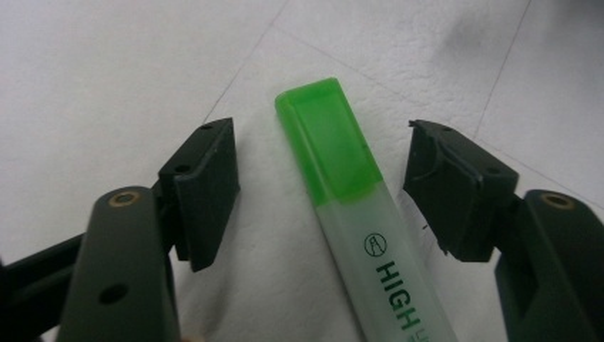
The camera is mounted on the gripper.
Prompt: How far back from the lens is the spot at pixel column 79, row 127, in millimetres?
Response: 105

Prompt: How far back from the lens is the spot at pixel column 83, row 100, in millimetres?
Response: 107

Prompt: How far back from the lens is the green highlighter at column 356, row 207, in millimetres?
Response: 95

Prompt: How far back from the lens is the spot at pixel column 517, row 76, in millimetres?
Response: 131

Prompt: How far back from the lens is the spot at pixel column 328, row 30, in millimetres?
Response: 126

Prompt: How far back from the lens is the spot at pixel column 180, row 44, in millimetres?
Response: 116

